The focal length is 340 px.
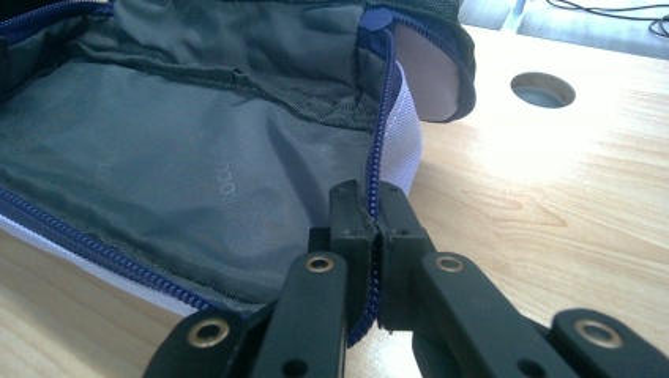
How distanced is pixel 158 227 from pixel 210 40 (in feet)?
0.369

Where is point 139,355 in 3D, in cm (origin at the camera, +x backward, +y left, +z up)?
(-16.8, 9.6, -8.2)

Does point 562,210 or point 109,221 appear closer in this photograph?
point 109,221

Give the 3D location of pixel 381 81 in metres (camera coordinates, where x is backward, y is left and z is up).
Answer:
(-0.131, -0.018, 0.041)

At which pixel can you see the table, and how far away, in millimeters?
(553, 181), 223 millimeters

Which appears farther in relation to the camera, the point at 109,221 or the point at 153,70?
the point at 153,70

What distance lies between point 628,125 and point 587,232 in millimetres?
113

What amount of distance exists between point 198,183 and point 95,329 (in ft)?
0.397

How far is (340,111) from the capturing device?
0.141m

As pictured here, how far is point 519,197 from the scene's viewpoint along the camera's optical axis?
0.711 ft

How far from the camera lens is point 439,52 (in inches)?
5.68

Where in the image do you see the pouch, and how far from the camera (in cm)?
(198, 158), 13.1 cm

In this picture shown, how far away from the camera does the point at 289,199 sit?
0.368ft

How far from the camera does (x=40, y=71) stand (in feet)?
0.562

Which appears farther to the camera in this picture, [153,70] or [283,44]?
[153,70]

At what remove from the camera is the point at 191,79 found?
0.173 meters

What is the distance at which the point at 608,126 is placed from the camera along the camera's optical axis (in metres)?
0.252

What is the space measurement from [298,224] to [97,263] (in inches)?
2.27

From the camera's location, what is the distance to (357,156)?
0.121 m
